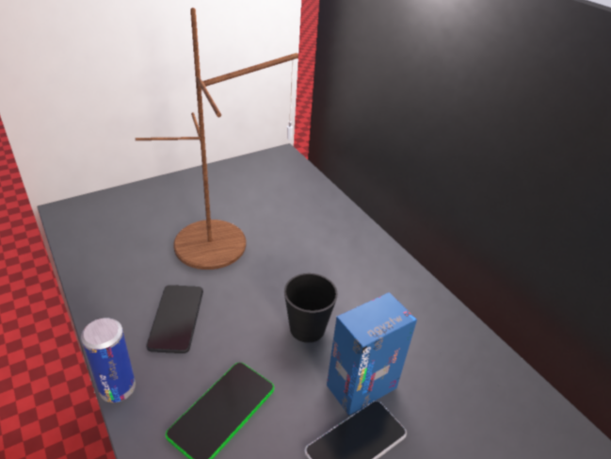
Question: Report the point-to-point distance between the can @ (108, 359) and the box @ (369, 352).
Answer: 35.2 cm

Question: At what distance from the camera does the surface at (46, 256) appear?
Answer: That's 209.9 cm.

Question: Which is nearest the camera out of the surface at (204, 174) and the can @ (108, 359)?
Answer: Pretty sure it's the can @ (108, 359).

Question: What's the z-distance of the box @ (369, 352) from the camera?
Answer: Depth: 68.4 cm.

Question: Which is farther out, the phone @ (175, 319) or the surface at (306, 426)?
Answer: The phone @ (175, 319) sits farther back.

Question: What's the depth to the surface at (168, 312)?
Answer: It's roughly 88.8 cm from the lens.

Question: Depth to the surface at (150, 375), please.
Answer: Roughly 79.9 cm from the viewpoint.

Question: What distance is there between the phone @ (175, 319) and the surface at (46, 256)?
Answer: Approximately 148.6 cm.

